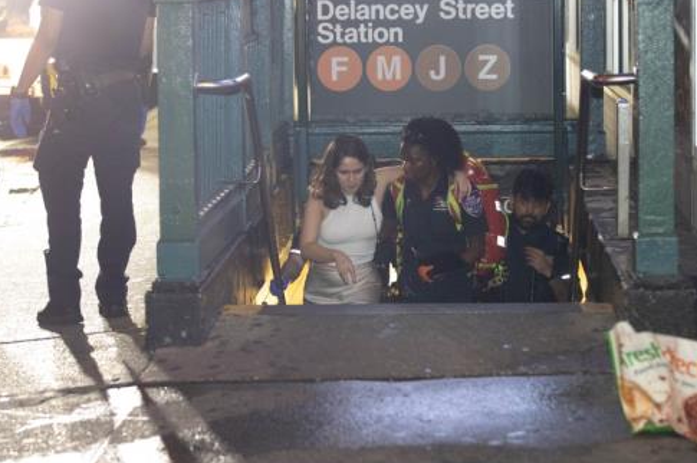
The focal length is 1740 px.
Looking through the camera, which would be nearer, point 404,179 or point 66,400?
point 66,400

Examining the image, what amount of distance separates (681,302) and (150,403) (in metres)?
2.21

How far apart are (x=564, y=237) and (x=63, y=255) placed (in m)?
2.70

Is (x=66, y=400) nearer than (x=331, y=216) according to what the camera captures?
Yes

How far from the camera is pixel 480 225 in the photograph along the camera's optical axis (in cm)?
904

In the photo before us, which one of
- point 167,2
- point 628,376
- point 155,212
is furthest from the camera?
point 155,212

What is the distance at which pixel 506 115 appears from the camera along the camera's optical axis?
10818mm

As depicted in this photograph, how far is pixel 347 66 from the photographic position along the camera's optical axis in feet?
35.7

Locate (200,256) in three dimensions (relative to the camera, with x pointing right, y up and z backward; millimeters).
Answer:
(-632, -107, -7425)

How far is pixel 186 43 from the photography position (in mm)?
7214

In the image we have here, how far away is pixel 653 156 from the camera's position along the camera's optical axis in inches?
283

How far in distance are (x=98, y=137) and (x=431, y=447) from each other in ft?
9.39

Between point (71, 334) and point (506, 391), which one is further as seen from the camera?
point (71, 334)

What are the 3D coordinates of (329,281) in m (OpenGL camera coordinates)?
(-0.10, -0.26, -8.96)

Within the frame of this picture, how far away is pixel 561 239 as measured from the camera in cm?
920

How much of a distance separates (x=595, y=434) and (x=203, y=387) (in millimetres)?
1589

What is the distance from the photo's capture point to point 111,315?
830 centimetres

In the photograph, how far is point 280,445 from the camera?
5.98 meters

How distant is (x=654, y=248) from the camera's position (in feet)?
23.6

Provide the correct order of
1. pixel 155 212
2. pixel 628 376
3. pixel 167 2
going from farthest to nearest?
pixel 155 212 → pixel 167 2 → pixel 628 376

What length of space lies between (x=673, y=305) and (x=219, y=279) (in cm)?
205

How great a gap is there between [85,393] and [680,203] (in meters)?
3.96

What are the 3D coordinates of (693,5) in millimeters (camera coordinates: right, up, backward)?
(1739, 1141, -8784)
